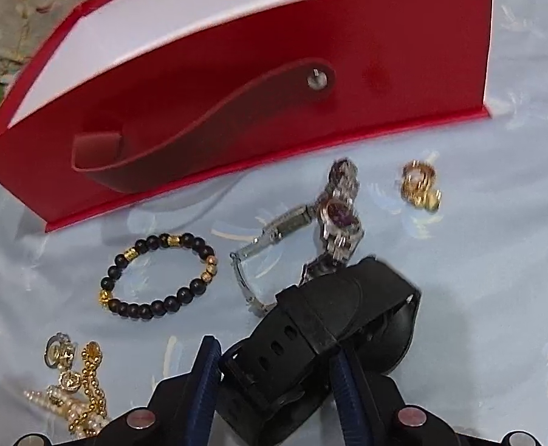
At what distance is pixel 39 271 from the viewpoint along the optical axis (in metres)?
0.238

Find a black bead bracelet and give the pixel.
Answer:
(158, 275)

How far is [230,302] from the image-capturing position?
0.578 ft

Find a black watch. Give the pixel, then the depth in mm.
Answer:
[324, 327], 108 mm

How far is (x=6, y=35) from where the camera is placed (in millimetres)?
461

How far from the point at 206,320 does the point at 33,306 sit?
0.477ft

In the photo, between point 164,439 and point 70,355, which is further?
point 70,355

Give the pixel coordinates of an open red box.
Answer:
(275, 89)

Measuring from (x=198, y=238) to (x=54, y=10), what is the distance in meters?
0.532

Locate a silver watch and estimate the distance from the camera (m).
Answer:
(324, 223), 0.171 m

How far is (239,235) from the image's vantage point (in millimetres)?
197

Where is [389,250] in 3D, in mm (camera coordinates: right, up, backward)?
(53, -12, -166)

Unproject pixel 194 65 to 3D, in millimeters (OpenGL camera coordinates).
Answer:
(-38, 76, -167)

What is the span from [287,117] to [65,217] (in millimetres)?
182

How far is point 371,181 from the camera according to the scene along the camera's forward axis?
0.190m

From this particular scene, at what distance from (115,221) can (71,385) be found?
11.0 cm

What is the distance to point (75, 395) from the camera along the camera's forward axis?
17.0cm

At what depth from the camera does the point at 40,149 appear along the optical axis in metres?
0.198

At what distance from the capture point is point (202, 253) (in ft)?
0.633

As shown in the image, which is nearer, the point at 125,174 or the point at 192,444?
the point at 192,444

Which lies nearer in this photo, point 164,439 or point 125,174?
point 164,439
